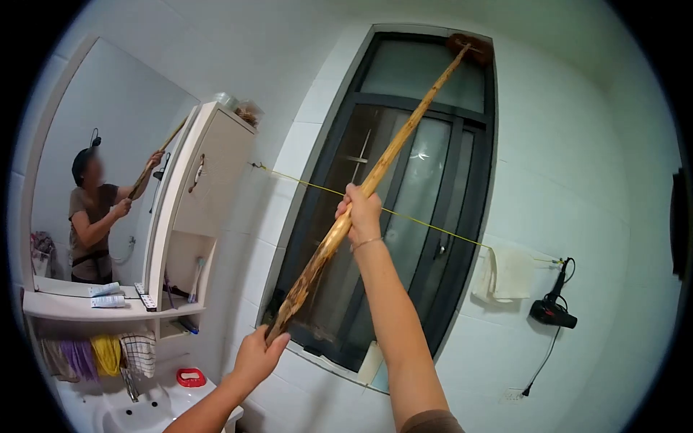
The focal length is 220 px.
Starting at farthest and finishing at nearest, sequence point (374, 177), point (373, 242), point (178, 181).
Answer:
point (178, 181) > point (374, 177) > point (373, 242)

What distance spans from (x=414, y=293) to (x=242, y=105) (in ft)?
3.119

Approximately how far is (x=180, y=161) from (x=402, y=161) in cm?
84.1

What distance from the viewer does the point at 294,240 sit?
1.011 meters

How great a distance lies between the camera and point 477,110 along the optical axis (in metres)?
0.836

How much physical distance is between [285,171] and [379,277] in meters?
0.752

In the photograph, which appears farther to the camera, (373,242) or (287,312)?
(373,242)

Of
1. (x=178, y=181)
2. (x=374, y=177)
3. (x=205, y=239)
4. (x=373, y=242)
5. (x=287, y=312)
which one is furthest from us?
(x=205, y=239)

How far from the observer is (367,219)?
381 mm

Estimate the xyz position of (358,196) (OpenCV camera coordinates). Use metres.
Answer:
(0.021, -0.035, 0.399)

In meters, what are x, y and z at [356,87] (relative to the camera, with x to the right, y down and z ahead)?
(0.052, -0.700, 1.056)

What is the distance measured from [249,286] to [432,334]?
817 millimetres

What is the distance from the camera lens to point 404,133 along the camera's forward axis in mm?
493

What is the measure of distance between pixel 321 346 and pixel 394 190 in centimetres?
73.5

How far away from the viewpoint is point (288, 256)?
1009 millimetres

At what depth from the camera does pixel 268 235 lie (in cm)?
91.8

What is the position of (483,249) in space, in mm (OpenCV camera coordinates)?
(467, 109, 646)

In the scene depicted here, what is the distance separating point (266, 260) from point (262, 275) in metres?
0.070

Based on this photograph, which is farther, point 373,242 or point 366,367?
point 366,367

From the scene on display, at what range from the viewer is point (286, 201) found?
921 millimetres

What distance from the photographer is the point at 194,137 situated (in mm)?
532

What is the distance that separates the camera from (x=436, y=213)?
844 mm
